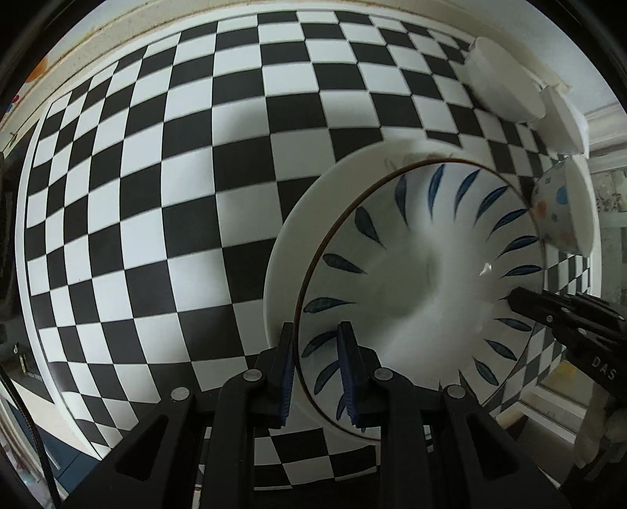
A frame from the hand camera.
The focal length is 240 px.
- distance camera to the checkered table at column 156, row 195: 136 millimeters
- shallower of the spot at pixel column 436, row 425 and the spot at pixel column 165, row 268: The spot at pixel column 436, row 425
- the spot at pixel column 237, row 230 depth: 146 millimeters
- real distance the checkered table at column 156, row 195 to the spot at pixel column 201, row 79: 107 millimeters
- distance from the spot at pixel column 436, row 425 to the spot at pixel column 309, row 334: 77 millimeters
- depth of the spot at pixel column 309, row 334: 120 millimeters
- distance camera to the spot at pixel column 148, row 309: 138 millimeters
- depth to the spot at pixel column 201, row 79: 133 millimeters
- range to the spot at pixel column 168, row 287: 141 millimeters
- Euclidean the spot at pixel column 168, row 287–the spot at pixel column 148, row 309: 25 millimeters
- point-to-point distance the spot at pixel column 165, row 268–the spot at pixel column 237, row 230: 59 millimeters
